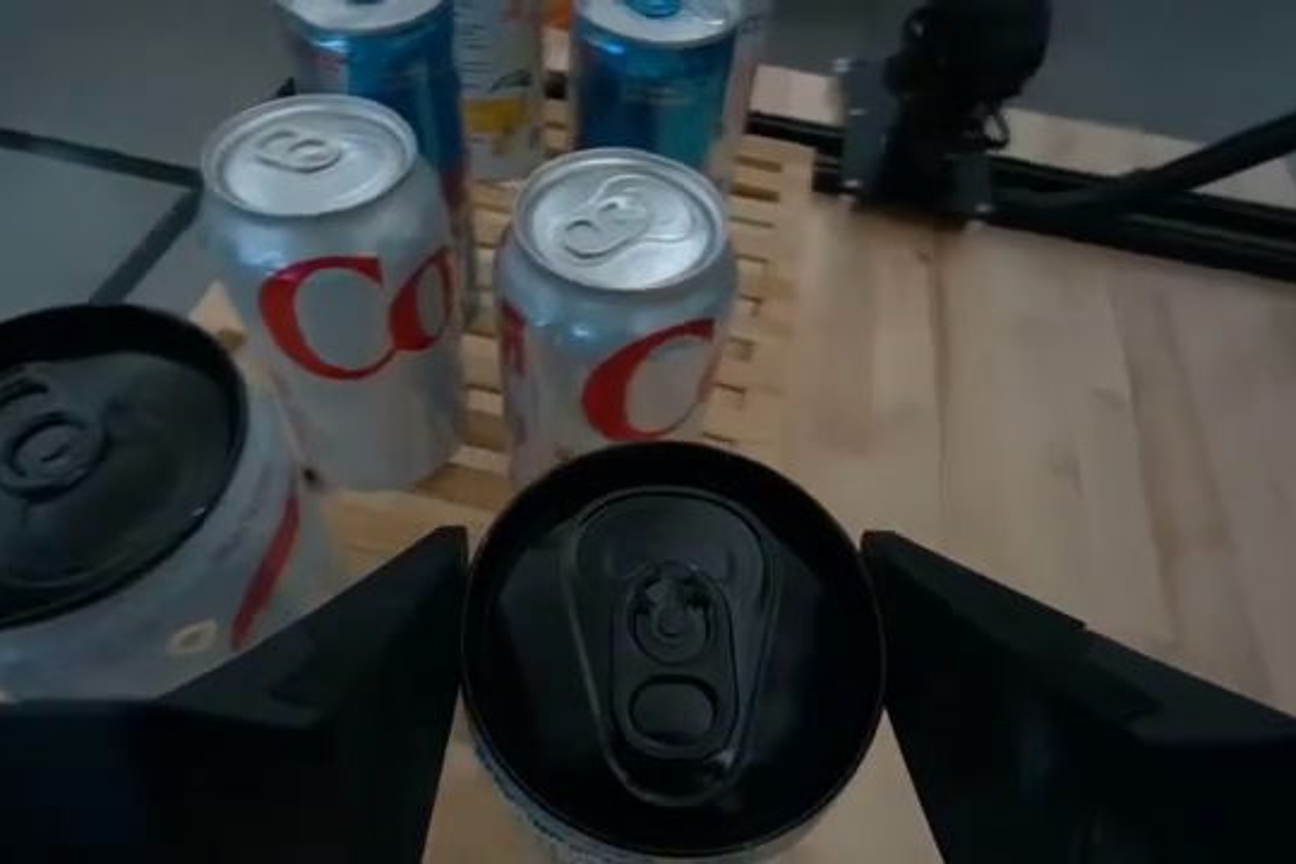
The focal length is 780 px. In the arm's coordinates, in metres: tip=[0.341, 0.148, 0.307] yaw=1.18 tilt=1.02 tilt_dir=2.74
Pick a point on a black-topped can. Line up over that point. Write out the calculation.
Black-topped can: at (673, 646)
Going straight down, the gripper lands at: (684, 575)
Error right in the image ~ -0.003 m
Error up in the image ~ -0.013 m
Image right, in the arm's axes = (cos(yaw), sin(yaw)) = (cos(1.18), sin(1.18)) = (0.381, 0.925)
Image up, in the arm's axes = (-sin(yaw), cos(yaw)) = (-0.925, 0.381)
Move = error right * image right + error up * image up = -0.003 * (0.381, 0.925) + (-0.013) * (-0.925, 0.381) = (0.011, -0.008) m
Target = tip + move = (0.341, 0.148) + (0.011, -0.008) = (0.352, 0.140) m
Length of the move = sqrt(0.011**2 + (-0.008)**2) = 0.014 m
Lined up already (within 0.02 m)? 0.014 < 0.02, so yes
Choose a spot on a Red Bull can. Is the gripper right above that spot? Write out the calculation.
Red Bull can: at (370, 46)
Going straight down, the gripper lands at: (684, 575)
Error right in the image ~ -0.079 m
Error up in the image ~ 0.172 m
Image right, in the arm's axes = (cos(yaw), sin(yaw)) = (cos(1.18), sin(1.18)) = (0.381, 0.925)
Image up, in the arm's axes = (-sin(yaw), cos(yaw)) = (-0.925, 0.381)
Move = error right * image right + error up * image up = -0.079 * (0.381, 0.925) + 0.172 * (-0.925, 0.381) = (-0.189, -0.008) m
Target = tip + move = (0.341, 0.148) + (-0.189, -0.008) = (0.152, 0.140) m
Length of the move = sqrt((-0.189)**2 + (-0.008)**2) = 0.189 m
Lined up (within 0.02 m)? 0.189 >= 0.02, so no
